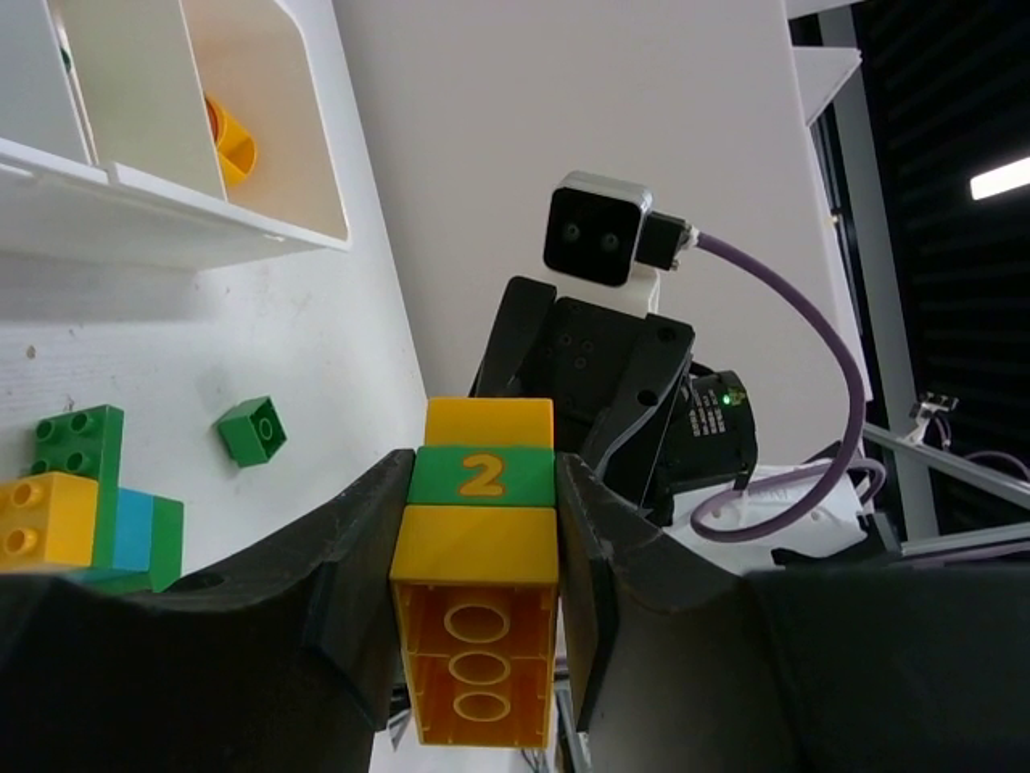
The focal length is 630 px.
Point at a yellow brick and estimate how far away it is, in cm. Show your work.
Position in the image: (456, 419)
Edges: (427, 421), (552, 423)
Apparent size = sqrt((552 - 427)^2 + (423 - 421)^2) = 125 px
True size: about 3.1 cm
Depth = focal length * true size / apparent size = 630 * 3.1 / 125 = 15.6 cm
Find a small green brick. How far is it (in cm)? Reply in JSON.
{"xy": [512, 475], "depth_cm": 14.1}
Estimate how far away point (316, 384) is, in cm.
50.3
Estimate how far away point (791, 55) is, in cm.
75.5
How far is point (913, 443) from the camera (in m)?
1.445
